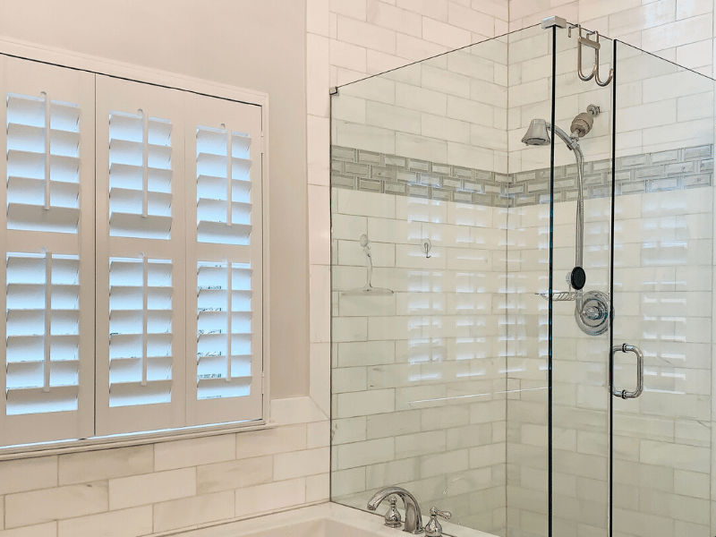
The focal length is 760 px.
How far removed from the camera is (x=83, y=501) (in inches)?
86.1

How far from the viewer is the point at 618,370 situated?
217cm

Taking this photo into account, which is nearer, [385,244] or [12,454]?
[12,454]

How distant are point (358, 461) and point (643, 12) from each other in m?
1.99

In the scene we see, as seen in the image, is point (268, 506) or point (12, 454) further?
point (268, 506)

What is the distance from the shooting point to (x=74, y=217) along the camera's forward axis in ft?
6.97

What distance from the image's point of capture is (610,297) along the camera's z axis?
2114mm

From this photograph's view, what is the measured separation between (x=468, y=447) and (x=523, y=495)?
249mm

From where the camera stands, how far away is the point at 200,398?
7.73ft

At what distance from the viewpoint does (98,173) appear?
85.3 inches

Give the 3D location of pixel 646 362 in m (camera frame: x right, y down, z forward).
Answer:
(0.89, 0.29, 2.27)

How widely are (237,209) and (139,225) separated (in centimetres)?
33

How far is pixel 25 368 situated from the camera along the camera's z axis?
204 cm

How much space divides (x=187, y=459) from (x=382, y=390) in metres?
0.66

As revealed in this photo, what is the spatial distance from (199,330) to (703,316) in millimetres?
1666

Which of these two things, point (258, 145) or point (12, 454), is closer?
point (12, 454)

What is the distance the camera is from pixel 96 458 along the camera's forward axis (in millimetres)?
2206

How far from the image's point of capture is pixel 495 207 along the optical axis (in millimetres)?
2154

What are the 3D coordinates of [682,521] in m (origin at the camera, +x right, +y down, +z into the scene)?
(1.06, 0.83, 2.41)

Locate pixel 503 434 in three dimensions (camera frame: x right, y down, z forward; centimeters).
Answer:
(42, 48, 215)

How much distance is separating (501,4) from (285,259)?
1.62 meters
